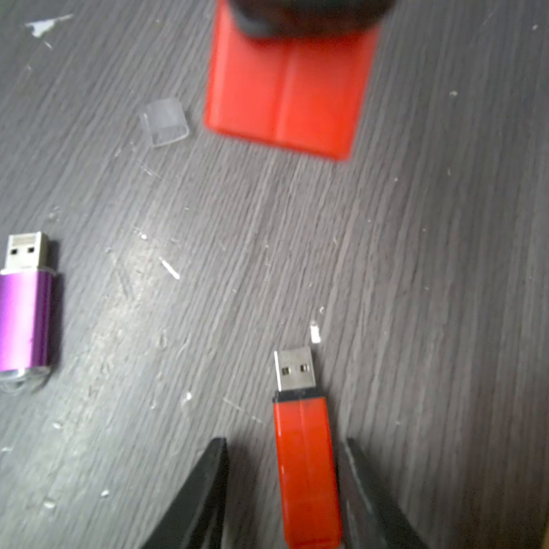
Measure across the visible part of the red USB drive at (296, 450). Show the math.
Actual size ~ 1.6 cm
Endpoints: (277, 452), (331, 447)
Apparent size = sqrt((331 - 277)**2 + (452 - 447)**2) = 54 px
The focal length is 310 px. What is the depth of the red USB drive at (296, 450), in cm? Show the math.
Distance = focal length * actual size / apparent size = 310 * 1.6 / 54 = 9.2 cm
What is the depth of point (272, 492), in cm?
9.6
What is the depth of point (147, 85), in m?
0.135
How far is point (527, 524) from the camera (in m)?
0.094
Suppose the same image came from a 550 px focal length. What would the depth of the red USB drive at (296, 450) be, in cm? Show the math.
Distance = focal length * actual size / apparent size = 550 * 1.6 / 54 = 16.3 cm
